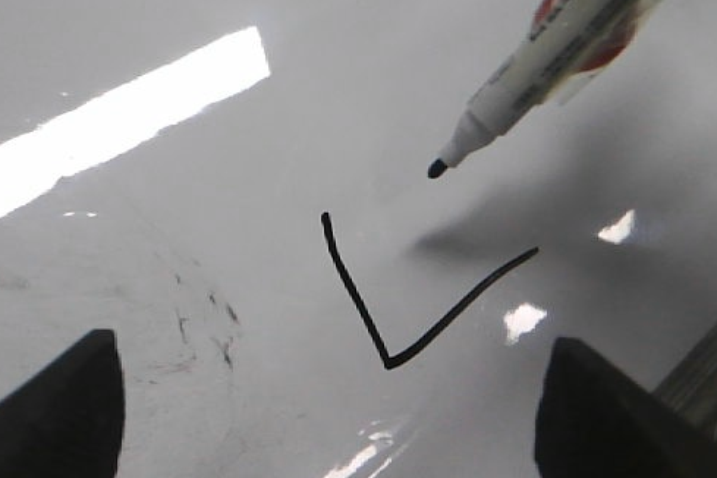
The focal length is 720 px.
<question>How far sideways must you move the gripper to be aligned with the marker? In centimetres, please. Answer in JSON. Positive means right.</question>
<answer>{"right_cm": 6.9}</answer>
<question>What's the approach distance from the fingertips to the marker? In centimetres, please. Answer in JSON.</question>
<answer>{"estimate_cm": 9.7}</answer>
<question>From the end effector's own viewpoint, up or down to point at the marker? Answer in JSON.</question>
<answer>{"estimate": "up"}</answer>
